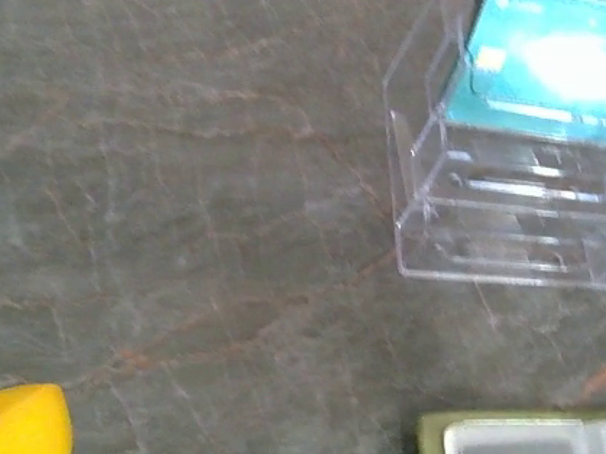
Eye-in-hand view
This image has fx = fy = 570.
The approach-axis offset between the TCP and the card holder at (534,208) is 0.158 meters.
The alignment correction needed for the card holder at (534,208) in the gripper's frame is 0.085 meters right and 0.041 meters down.
